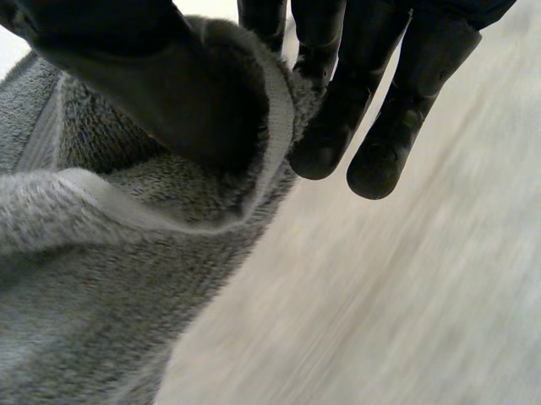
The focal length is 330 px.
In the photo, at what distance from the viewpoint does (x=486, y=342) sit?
1.529ft

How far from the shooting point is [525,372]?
436 mm

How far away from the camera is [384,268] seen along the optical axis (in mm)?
567

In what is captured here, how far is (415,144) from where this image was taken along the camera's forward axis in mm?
626

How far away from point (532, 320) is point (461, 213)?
17.8 centimetres

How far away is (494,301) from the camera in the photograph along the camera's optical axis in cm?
48.0

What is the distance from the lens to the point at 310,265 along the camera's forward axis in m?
0.629

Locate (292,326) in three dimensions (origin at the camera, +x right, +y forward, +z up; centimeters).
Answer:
(4.4, 60.0, -23.0)

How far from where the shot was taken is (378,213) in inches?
23.98

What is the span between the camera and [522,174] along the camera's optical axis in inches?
20.82

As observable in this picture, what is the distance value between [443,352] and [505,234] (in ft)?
0.663

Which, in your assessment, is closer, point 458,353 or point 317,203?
point 458,353

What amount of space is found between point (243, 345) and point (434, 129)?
21.47 inches

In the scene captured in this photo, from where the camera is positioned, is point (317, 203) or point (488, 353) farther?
point (317, 203)

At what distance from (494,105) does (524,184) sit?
6.24 inches

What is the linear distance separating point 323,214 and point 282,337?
0.791 ft

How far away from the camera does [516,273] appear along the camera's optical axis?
0.482 meters

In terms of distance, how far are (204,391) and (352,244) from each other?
1.297 ft

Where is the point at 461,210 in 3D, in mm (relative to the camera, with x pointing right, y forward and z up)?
(322, 548, -18)

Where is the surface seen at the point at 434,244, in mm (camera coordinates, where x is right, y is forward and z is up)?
(276, 547, -74)
